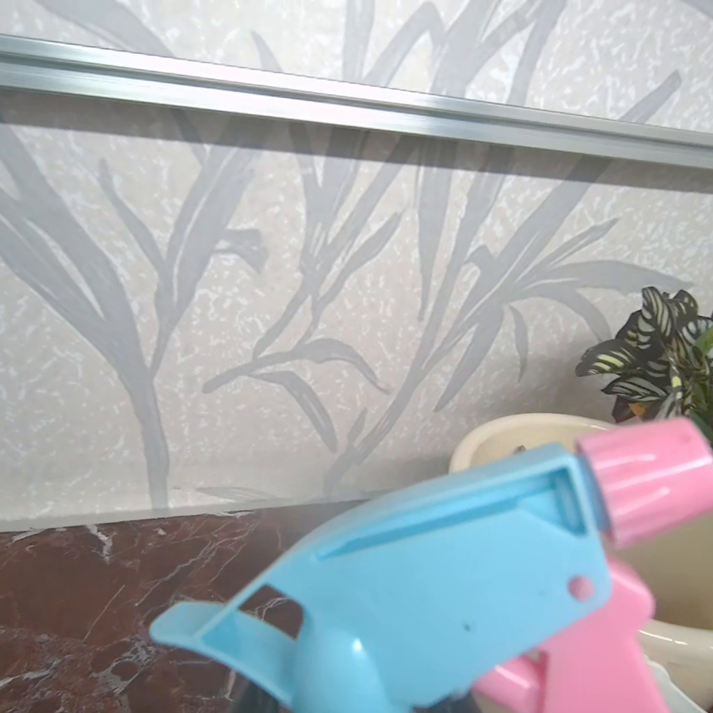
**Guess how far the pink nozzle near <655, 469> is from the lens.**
63 mm

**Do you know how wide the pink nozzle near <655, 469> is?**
15 mm

